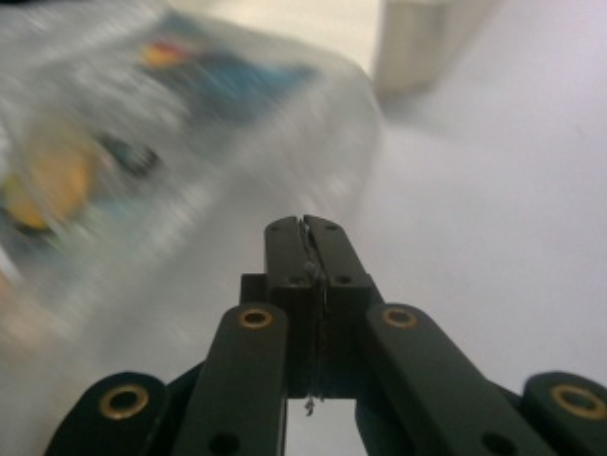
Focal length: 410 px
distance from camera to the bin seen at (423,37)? The distance between the lens and the bin seen at (423,37) is 26.6 cm.
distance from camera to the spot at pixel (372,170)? The distance between the lens and the spot at pixel (372,170) is 28.0 cm.
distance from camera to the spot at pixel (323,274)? The distance between the lens and the spot at pixel (323,274) is 8.6 cm.
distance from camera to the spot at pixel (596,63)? The distance between the lens and the spot at pixel (596,63) is 30.2 cm.
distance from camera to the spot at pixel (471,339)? The distance between the lens and the spot at pixel (471,339) is 21.2 cm.
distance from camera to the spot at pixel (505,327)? The distance between the lens and the spot at pixel (505,327) is 21.2 cm.
